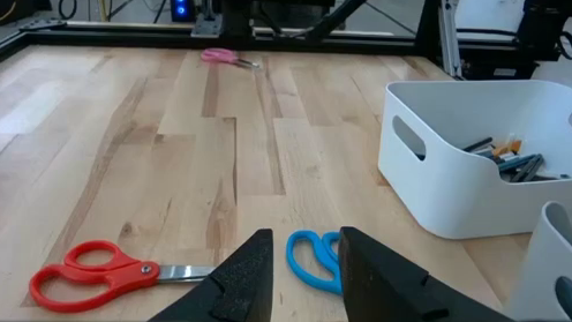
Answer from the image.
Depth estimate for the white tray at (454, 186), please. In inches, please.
around 10.5 in

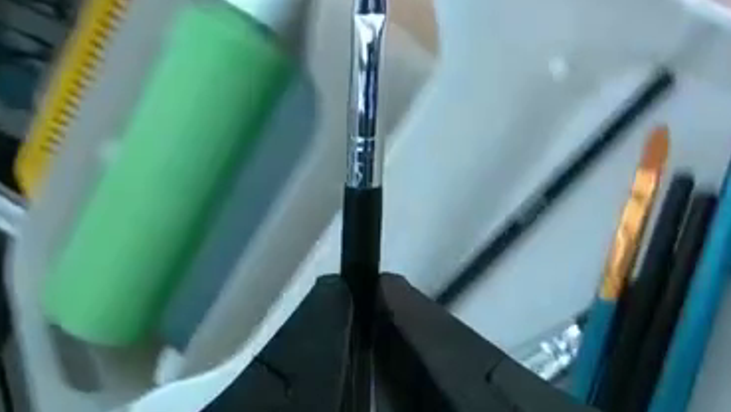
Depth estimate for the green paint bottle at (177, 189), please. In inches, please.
around 9.3 in

